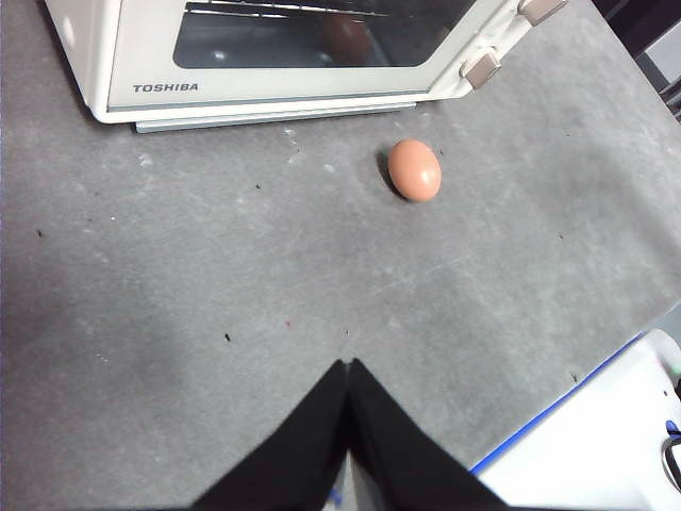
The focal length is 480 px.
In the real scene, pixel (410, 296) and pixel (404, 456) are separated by 32.5 centimeters, point to point.
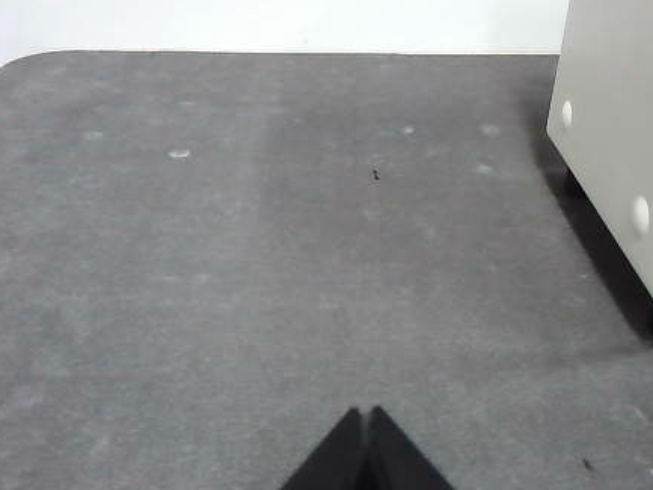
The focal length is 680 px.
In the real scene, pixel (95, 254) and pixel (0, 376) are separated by 10.0 centimeters, point to point.
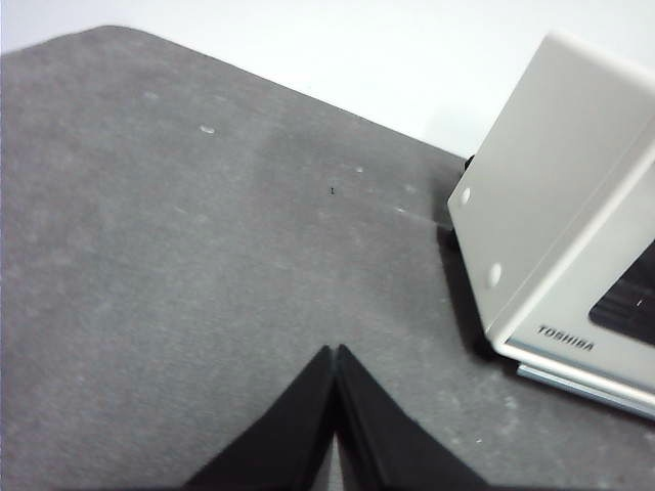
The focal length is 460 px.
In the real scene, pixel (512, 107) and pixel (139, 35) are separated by 51.7 centimeters, point to point.
